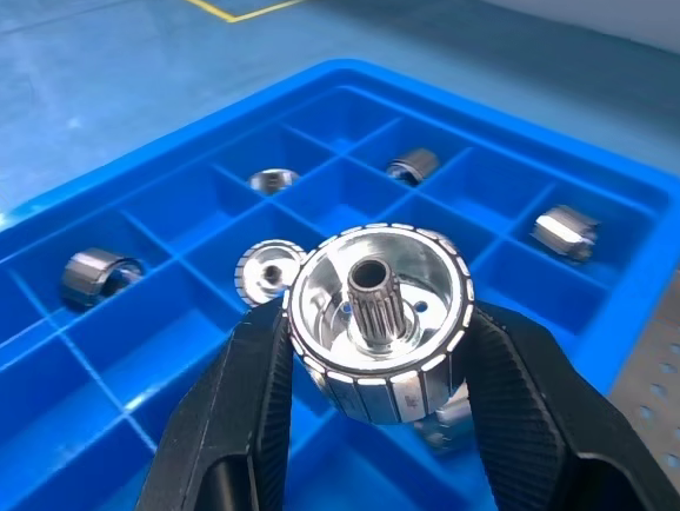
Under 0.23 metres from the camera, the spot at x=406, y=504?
Yep

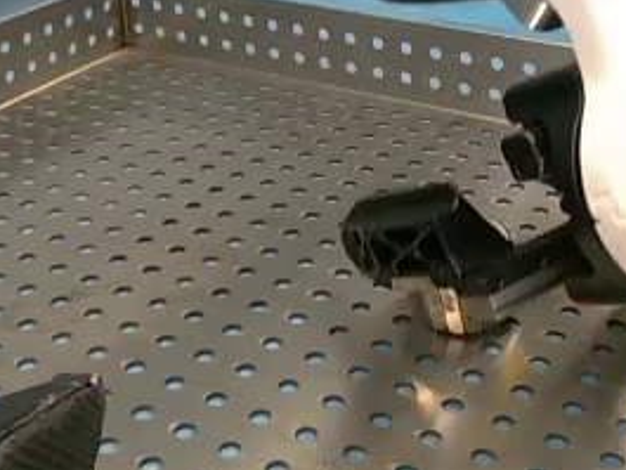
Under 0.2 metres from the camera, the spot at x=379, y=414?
Nope

